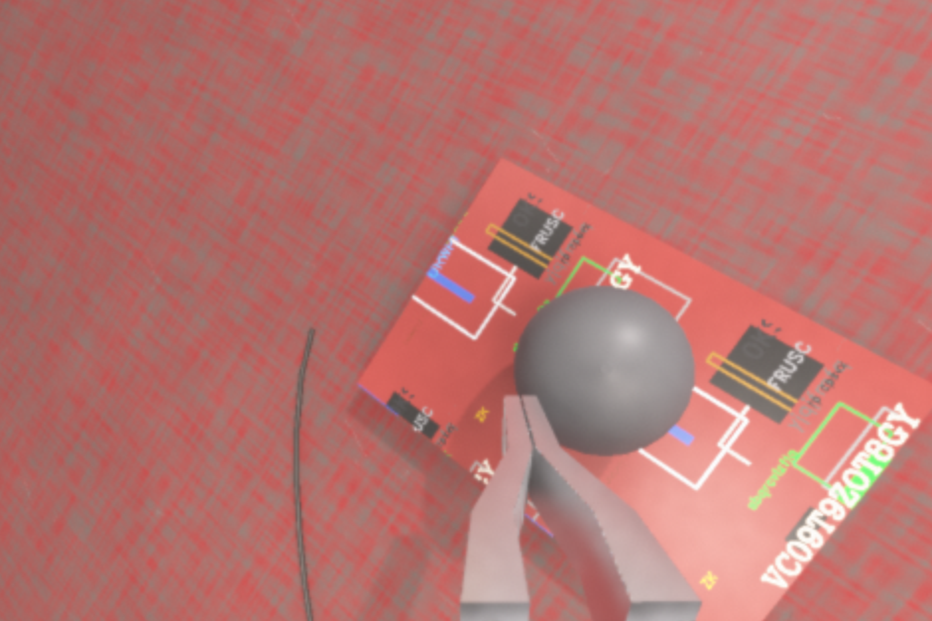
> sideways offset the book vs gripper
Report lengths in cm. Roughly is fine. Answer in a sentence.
The left-right offset of the book with respect to the end effector is 10 centimetres to the right.
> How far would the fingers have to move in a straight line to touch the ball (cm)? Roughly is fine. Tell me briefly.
The ball sits 4 centimetres from the gripper's fingertips.
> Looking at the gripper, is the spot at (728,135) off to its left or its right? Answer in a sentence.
The side of the gripper that the spot at (728,135) is on is the right.
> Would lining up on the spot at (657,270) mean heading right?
Yes
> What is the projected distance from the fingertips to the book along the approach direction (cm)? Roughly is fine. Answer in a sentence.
The gripper's remaining advance to be level with the book is 2 centimetres.
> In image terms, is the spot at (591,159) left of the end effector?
No
